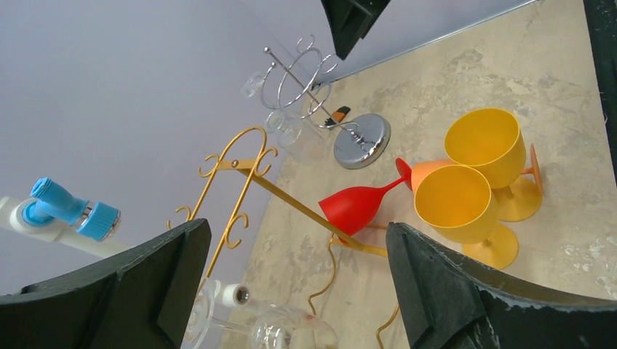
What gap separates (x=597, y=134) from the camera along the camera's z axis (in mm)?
436

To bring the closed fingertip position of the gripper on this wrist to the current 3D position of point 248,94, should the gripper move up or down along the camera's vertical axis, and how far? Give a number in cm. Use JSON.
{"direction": "up", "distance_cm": 19.7}

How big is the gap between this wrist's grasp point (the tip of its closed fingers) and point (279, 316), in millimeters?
221

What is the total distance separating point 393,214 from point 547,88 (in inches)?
13.06

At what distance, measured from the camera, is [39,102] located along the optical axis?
1.762 ft

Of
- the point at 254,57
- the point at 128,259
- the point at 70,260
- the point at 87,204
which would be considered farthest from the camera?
the point at 254,57

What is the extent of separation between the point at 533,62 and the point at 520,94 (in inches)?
2.77

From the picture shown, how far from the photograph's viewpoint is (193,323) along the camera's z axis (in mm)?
256

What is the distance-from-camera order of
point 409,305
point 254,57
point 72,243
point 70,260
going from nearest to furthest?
1. point 409,305
2. point 72,243
3. point 70,260
4. point 254,57

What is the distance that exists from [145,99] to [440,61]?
0.66 metres

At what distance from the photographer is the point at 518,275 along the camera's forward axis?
16.25 inches

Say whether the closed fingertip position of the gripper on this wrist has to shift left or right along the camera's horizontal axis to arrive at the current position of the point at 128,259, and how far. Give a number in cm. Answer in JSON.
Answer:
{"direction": "left", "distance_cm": 4.8}

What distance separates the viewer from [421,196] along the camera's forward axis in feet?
1.26

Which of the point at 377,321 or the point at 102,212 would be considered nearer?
the point at 102,212

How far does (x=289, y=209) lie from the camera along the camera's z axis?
792 mm

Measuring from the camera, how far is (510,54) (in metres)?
0.60

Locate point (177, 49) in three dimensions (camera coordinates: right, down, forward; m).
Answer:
(-0.319, -0.301, 0.730)

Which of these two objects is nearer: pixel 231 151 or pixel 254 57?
pixel 231 151

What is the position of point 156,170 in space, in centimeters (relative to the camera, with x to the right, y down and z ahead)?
(-33.7, -1.4, 66.5)

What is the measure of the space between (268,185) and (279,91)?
62.9 centimetres

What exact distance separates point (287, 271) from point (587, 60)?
663 millimetres

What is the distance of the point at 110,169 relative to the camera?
0.60 m

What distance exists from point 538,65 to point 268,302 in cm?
69.7

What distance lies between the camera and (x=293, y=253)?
705 millimetres

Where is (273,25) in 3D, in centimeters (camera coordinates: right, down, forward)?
(-11.6, -44.8, 91.6)

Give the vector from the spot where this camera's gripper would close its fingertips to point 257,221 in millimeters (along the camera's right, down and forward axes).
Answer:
(-140, 94, 687)

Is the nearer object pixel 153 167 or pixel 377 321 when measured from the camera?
pixel 377 321
